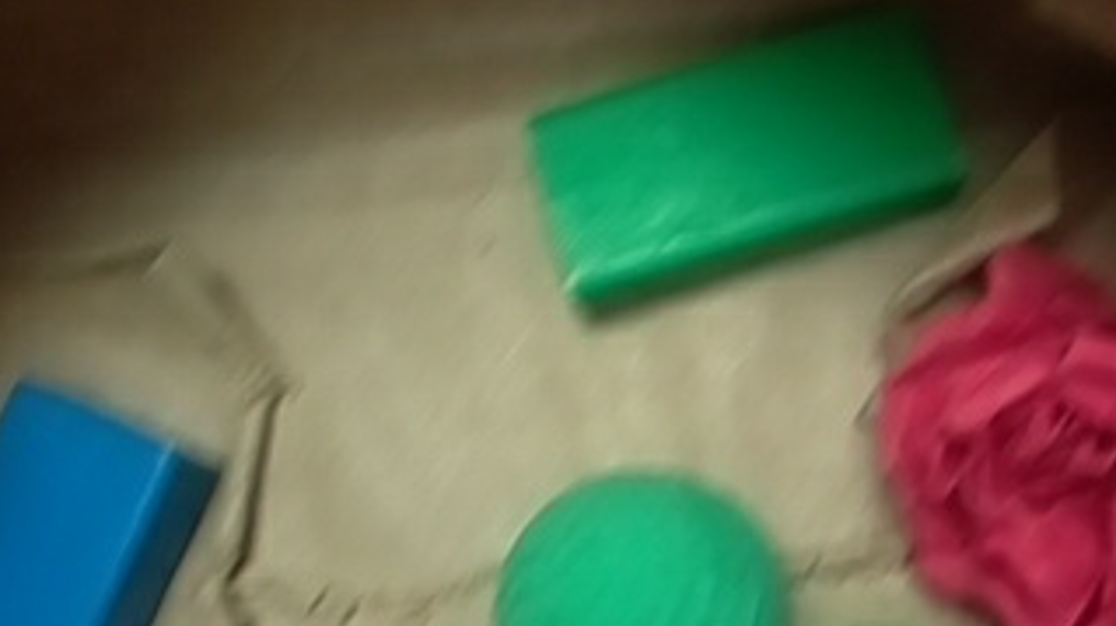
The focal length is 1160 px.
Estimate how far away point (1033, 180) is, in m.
0.173
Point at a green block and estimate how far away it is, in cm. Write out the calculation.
Position in the image: (809, 138)
Endpoints: (552, 218), (942, 95)
Apparent span = √((942 − 552)² + (218 − 95)²) = 409 px
Physical span ≈ 6.1 cm
Distance from the camera = focal length × physical span / apparent span = 1160 × 6.1 / 409 = 17.3 cm
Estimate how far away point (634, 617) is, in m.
0.147
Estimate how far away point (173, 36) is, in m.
0.178
